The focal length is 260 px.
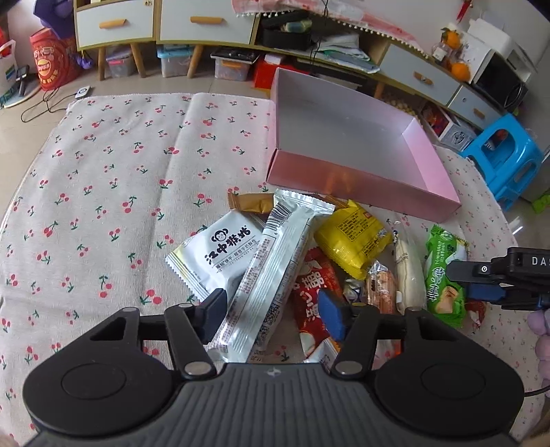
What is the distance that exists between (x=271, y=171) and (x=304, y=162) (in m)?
0.033

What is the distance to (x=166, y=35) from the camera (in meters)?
0.699

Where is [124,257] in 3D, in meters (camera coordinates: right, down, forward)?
(-0.120, 0.019, 0.182)

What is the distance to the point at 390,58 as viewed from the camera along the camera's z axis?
816mm

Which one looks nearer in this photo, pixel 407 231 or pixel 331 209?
pixel 331 209

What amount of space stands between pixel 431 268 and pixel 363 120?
0.896 ft

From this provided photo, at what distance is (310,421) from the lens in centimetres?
4.2

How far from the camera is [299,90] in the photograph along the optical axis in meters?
0.337

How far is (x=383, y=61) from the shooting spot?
83.4 centimetres

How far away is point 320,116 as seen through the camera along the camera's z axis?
34.5 cm

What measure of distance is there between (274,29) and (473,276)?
0.996 metres

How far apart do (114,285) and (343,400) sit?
0.606 ft

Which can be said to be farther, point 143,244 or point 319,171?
point 319,171

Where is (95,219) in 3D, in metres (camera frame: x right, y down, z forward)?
(-0.160, -0.013, 0.191)

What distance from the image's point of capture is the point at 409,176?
330 mm

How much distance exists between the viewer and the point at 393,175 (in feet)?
1.053

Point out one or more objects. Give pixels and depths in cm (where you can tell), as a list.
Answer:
- cherry-print cloth [102, 192]: 20.6 cm
- white monkey-print packet [220, 254]: 18.8 cm
- long silver packet [271, 261]: 16.6 cm
- green packet [439, 271]: 20.3 cm
- red packet [316, 285]
- pale clear-wrapped bar [407, 271]

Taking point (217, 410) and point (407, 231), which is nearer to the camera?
point (217, 410)
